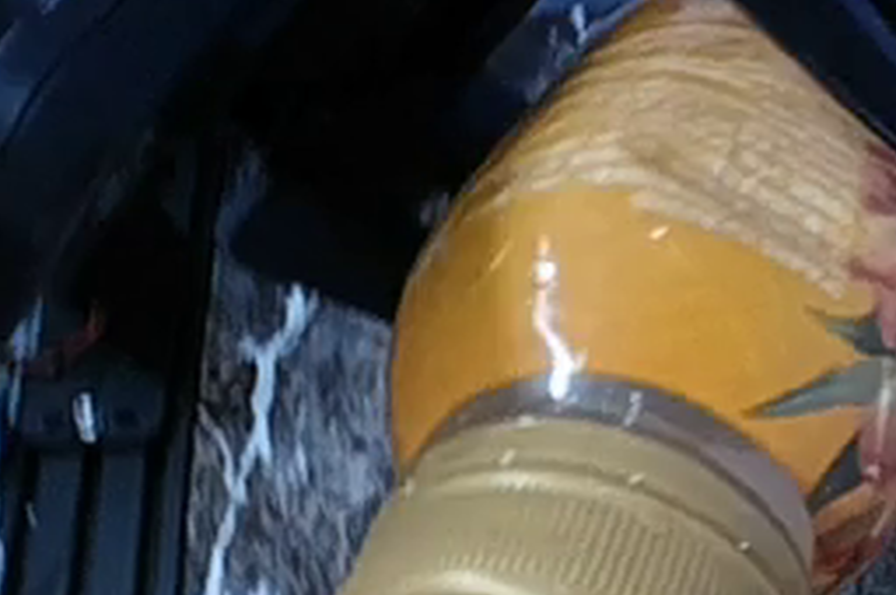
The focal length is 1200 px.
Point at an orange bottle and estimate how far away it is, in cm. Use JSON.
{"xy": [684, 348], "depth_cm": 11.1}
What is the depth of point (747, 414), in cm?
11.0
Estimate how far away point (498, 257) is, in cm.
12.0
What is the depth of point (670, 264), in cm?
11.6
